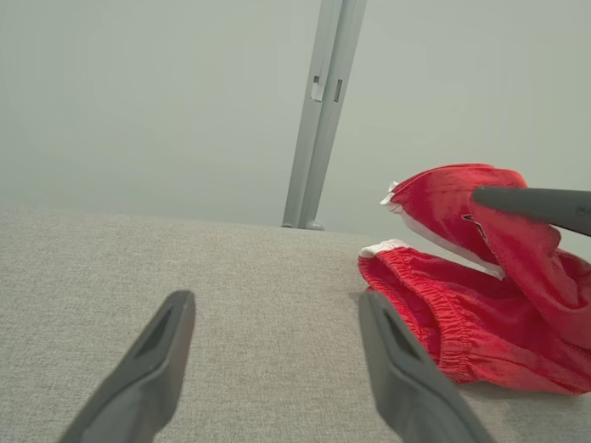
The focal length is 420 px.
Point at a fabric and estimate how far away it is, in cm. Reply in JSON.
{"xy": [519, 328], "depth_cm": 27.2}
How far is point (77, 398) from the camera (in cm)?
23.0
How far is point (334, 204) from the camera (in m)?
0.816
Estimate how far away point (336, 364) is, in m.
0.281
